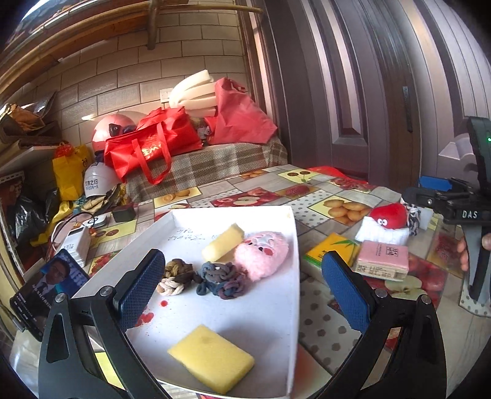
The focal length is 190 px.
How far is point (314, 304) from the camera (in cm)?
17.4
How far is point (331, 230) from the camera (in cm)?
30.7
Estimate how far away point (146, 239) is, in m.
0.30
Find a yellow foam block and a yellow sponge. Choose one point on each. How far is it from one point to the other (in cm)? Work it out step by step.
Yellow foam block: at (224, 244), depth ≈ 23.0 cm
Yellow sponge: at (212, 358), depth ≈ 10.4 cm
Offset in the image plane ≈ 6.3 cm
Depth offset = 23.0 − 10.4 = 12.6 cm
Distance = √(offset in the image plane² + depth offset²) = √(6.3² + 12.6²) = 14.1 cm
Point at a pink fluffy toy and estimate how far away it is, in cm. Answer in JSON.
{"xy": [264, 255], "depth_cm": 21.2}
